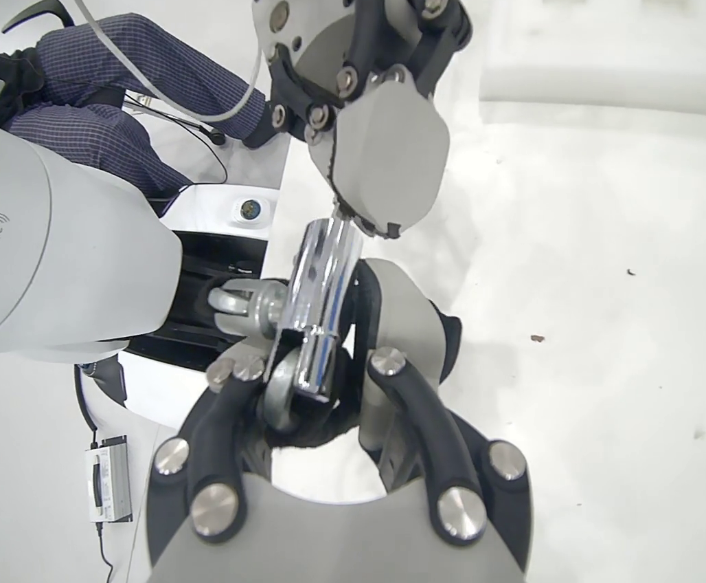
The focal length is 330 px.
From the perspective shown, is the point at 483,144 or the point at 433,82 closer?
the point at 433,82

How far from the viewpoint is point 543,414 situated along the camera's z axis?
0.271 meters

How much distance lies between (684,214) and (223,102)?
1.145m

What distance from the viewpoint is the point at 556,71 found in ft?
0.912

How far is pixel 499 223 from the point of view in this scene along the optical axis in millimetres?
309

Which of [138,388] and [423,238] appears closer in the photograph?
[423,238]

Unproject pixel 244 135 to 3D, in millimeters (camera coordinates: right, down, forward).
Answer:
(-394, -553, 1136)

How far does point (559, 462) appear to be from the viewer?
26.1 centimetres

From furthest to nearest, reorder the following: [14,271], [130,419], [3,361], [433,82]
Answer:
[3,361] > [130,419] > [14,271] > [433,82]

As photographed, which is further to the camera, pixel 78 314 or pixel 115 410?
pixel 115 410

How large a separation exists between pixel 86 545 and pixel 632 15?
75.82 inches

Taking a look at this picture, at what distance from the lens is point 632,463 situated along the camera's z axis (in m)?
0.245

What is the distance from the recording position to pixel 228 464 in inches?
2.54

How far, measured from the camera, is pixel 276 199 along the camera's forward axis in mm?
712

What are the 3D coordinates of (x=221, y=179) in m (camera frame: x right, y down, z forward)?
(-0.527, -0.438, 1.261)

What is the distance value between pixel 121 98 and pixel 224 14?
0.963 m

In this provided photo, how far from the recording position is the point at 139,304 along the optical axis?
395 millimetres

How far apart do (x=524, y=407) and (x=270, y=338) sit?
0.860 ft

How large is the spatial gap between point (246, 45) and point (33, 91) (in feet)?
2.911

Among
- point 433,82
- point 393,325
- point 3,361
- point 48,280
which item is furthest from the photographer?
point 3,361

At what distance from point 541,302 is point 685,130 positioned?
0.206 m

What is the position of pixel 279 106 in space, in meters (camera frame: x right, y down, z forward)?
(-0.031, -0.075, 0.131)

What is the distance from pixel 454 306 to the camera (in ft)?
1.015
